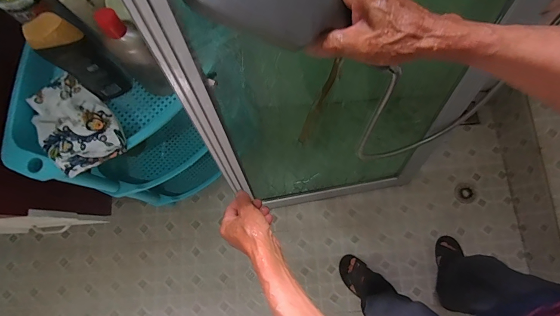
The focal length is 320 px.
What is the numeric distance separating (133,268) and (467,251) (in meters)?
1.25

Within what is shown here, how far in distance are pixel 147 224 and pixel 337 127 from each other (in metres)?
0.86

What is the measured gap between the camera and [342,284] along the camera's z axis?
119.0 cm

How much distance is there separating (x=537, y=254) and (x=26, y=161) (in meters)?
1.49

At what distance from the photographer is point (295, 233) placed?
4.076ft

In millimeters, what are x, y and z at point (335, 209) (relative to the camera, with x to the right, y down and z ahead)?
(217, 202, 1263)

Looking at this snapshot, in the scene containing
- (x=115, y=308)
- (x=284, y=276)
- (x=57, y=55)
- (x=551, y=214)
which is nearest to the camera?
(x=284, y=276)

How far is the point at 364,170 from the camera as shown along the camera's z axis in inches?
49.44

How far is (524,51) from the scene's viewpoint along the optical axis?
0.29 meters

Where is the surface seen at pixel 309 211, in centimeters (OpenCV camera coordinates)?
(11.5, 20.8, 126.1)

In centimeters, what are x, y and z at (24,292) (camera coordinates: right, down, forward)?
(-94.8, 49.7, 121.6)

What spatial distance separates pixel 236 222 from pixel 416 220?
3.207ft

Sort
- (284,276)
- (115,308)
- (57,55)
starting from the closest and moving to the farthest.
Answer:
(284,276)
(57,55)
(115,308)

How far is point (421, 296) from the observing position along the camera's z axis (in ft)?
3.80

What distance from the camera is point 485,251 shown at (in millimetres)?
1186

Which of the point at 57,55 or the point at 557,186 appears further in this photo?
the point at 557,186

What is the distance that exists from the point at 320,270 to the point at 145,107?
0.86 meters

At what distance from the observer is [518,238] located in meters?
1.18

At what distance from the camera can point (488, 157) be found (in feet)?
4.20

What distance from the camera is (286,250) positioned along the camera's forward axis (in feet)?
4.01

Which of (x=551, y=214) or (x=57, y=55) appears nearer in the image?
(x=57, y=55)

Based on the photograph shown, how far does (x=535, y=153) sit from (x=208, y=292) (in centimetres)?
124.0

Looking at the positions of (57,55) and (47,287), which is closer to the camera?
(57,55)
